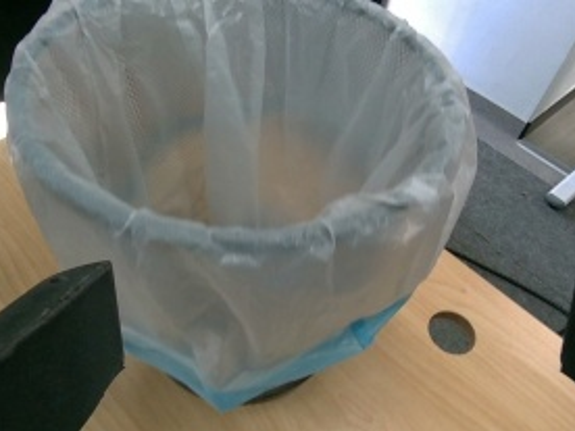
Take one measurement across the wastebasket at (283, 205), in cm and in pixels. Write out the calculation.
Physical size ≈ 20.3 cm
Edges: (30, 205), (461, 205)
Apparent size = 461 - 30 = 431 px
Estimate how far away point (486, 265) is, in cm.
132.6
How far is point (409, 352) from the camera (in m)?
0.449
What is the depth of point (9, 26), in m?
1.177
